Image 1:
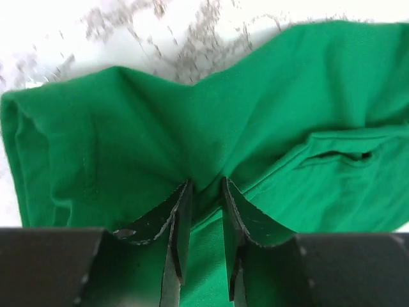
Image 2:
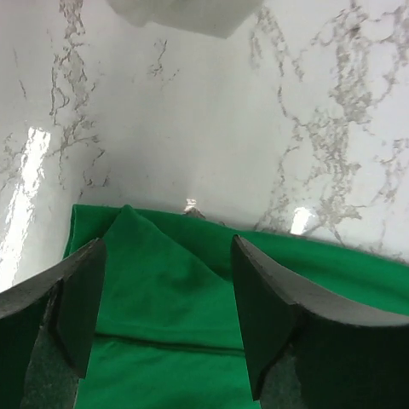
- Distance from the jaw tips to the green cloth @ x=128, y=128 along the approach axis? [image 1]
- 0.3 inches
